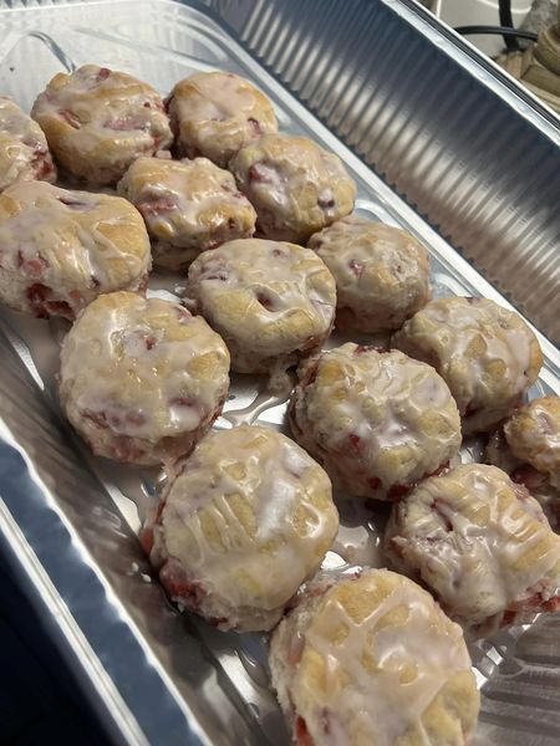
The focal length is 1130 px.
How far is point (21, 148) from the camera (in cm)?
47.0
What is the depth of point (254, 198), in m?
0.50
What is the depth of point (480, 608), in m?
0.40
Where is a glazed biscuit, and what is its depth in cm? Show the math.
Pixel: (372, 667)
Edges: (273, 637), (477, 696)
Span in the image = sqrt((477 - 273)**2 + (696 - 637)**2) = 212 px
Actual span ~ 6.8 cm
Depth = focal length * actual span / span in the image = 1130 * 6.8 / 212 = 36.2 cm
